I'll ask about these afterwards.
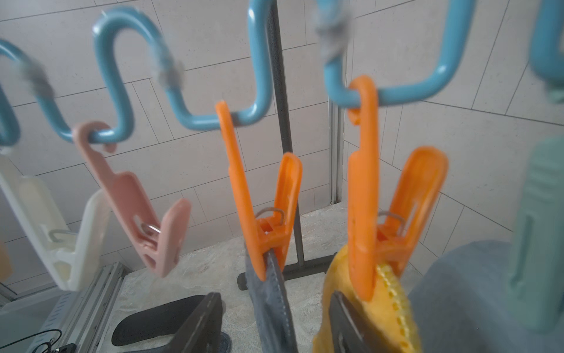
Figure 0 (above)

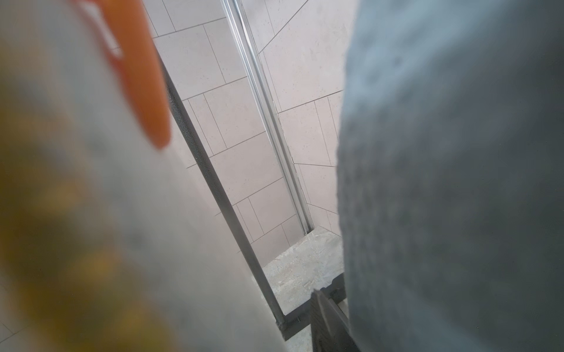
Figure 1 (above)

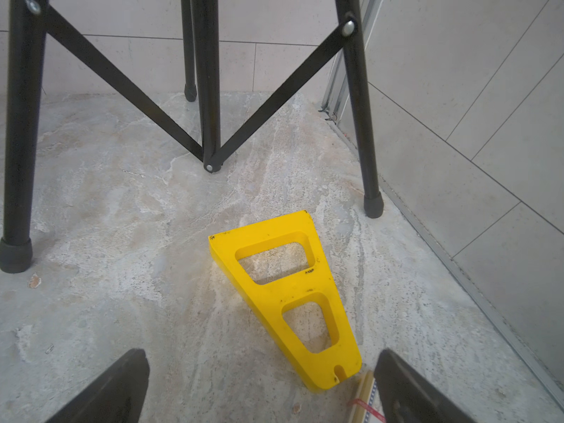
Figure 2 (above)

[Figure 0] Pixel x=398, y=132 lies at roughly 40.3 cm from the camera.
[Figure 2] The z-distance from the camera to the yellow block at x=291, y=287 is 17.9 cm.
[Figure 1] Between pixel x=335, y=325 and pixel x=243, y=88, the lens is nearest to pixel x=335, y=325.
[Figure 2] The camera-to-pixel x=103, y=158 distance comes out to 25.9 cm.
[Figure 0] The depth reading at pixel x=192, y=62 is 45.9 cm.
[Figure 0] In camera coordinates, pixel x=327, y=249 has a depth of 53.7 cm.
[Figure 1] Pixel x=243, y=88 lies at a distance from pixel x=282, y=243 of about 43.7 cm.
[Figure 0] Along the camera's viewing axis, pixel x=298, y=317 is 41.3 cm out.
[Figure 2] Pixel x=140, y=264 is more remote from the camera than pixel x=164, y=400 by 5.3 cm.
